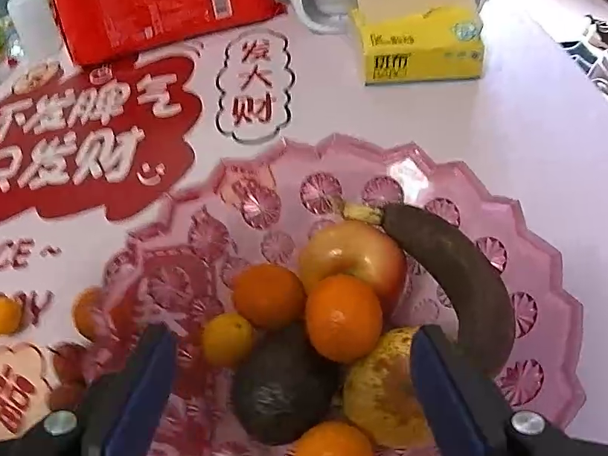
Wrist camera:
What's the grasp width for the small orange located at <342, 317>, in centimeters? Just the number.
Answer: 3.9
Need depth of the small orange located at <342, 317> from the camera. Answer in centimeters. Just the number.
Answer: 21.9
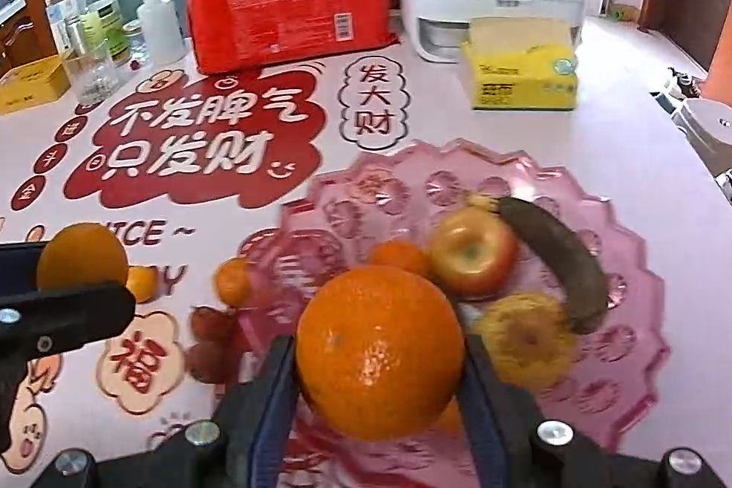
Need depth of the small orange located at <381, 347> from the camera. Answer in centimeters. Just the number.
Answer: 9.7
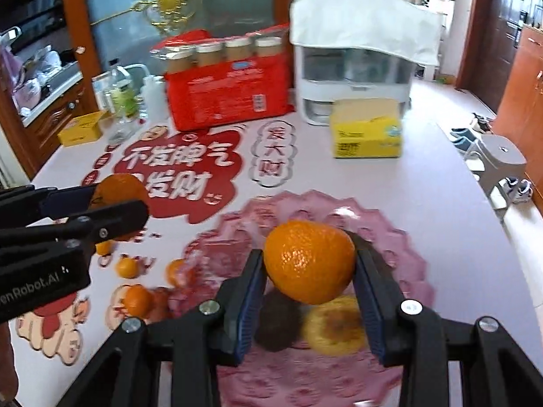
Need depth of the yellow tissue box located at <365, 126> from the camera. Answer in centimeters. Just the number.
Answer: 48.5
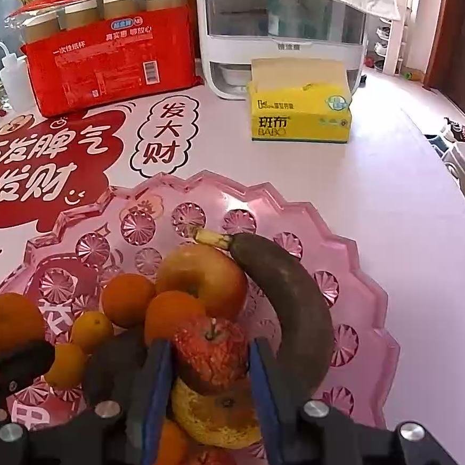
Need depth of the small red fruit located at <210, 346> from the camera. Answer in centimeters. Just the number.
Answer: 10.9
